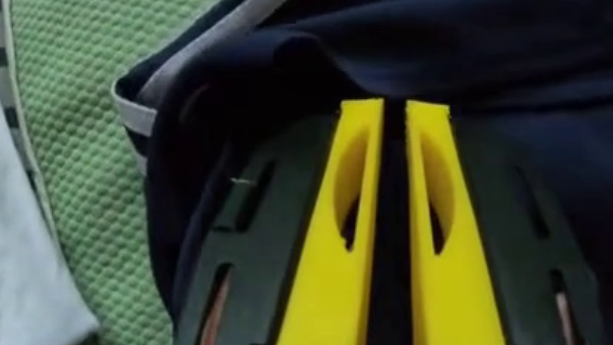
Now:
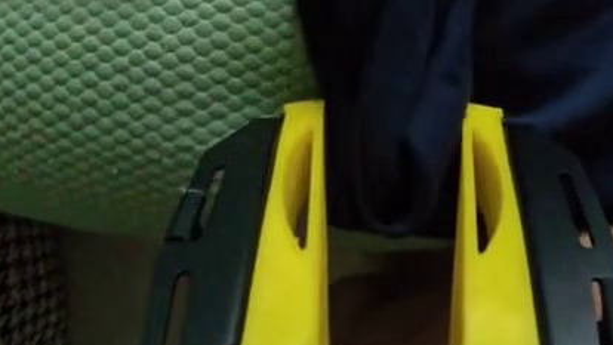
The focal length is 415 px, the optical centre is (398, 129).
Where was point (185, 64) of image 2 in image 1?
out of view
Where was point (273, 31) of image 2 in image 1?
out of view
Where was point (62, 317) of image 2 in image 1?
out of view
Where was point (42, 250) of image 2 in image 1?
out of view
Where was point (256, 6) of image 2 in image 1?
out of view
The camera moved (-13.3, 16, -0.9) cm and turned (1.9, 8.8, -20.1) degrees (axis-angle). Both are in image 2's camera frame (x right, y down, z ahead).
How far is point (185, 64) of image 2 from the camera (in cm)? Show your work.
Same point in image 1: out of view, so can't triangulate
Depth by eye ~ 15.3 cm
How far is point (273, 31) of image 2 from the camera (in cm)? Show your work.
Same point in image 1: out of view, so can't triangulate
Depth by eye ~ 16.2 cm
